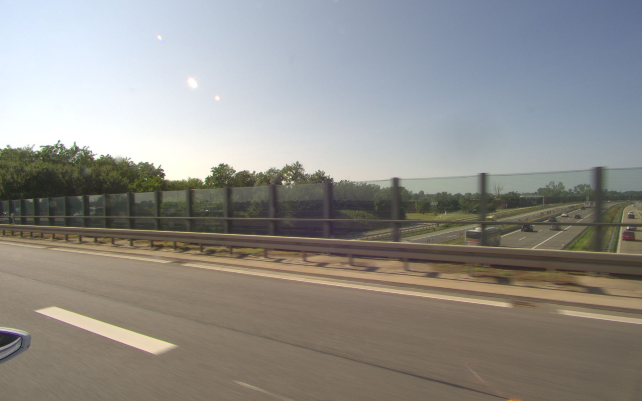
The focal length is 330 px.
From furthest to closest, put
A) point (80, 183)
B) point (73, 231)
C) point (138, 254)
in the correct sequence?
point (80, 183) → point (73, 231) → point (138, 254)

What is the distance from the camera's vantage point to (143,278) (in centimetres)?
729

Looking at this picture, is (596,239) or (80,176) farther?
(80,176)

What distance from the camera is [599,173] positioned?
20.5 ft

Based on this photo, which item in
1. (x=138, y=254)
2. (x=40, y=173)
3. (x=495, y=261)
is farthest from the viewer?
(x=40, y=173)

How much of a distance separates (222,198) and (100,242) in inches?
248

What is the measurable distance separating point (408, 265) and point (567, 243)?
3178 millimetres

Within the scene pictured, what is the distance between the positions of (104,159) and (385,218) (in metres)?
70.3

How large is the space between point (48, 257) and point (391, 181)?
10915mm

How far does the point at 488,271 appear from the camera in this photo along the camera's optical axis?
6.83 meters

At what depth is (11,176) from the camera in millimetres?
44396

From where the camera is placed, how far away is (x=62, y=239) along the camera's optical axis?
15.7 m

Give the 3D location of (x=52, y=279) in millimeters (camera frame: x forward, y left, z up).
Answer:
(7157, 5867, -1524)

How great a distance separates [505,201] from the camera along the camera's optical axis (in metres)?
7.15

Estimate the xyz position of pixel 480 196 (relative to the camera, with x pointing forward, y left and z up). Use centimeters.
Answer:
(734, -355, 22)

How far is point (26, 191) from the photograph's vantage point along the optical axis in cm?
4356

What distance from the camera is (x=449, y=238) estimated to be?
7795mm

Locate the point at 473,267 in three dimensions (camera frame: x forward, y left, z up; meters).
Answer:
(7.11, -3.29, -1.28)

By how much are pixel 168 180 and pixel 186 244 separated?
216ft

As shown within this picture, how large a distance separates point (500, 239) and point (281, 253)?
18.8 feet

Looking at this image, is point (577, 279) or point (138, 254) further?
point (138, 254)

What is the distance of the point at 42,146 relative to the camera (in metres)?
58.2

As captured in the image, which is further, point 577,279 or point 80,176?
point 80,176
